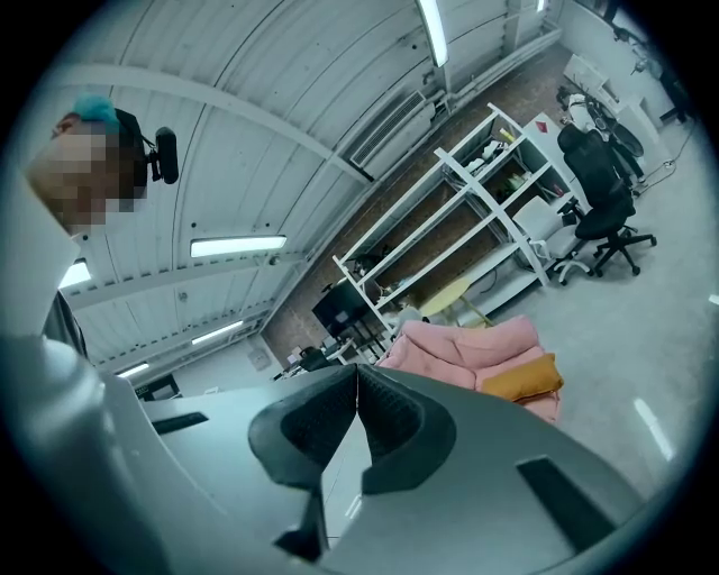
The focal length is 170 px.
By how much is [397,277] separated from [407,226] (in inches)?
35.18

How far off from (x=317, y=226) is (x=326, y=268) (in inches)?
36.15

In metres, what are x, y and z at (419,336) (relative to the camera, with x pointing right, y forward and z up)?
(0.375, 1.022, -0.318)

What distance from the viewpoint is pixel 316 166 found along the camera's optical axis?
195.4 centimetres

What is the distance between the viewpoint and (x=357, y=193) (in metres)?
2.987

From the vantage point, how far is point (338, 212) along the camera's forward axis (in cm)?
321.4

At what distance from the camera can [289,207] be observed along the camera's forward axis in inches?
90.85

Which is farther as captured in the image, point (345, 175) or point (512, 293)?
point (345, 175)

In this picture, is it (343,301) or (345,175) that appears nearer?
(345,175)

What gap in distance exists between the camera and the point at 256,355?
522.6 centimetres

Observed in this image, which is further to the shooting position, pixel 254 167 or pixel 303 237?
pixel 303 237

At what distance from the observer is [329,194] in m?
2.658

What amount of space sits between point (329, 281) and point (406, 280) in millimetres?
1845

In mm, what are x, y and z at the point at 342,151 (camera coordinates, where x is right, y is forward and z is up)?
(-256, 1985, 1882)

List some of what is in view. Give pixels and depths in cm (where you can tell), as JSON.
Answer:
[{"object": "pillow", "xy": [525, 379]}, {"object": "chair", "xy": [462, 343], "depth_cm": 87.9}]

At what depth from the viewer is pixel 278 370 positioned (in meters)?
5.424

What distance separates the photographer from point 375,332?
3335 mm

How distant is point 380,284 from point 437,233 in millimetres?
1329
